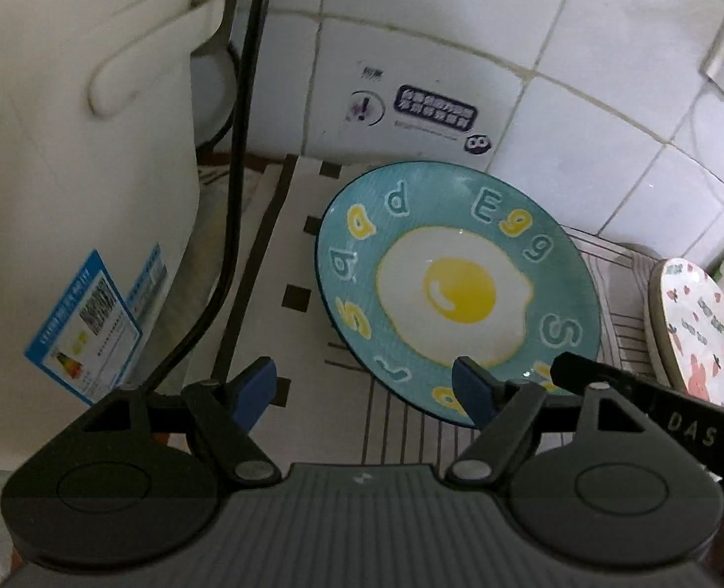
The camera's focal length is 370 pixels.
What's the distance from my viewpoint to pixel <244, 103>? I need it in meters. ~0.125 meters
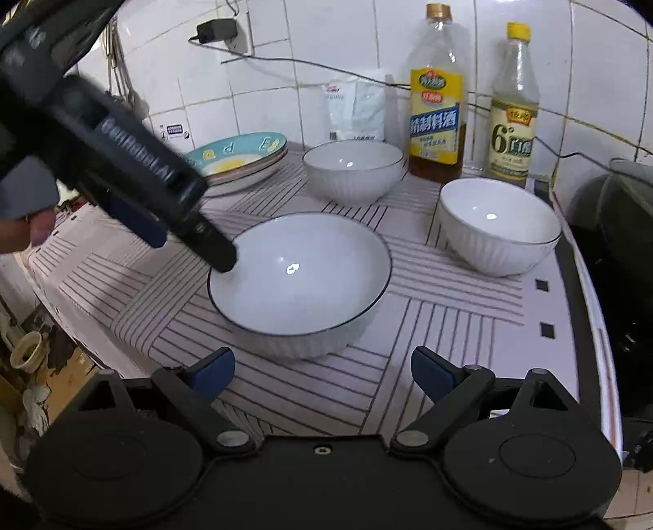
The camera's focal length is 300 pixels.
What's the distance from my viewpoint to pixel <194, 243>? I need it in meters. ~0.146 meters
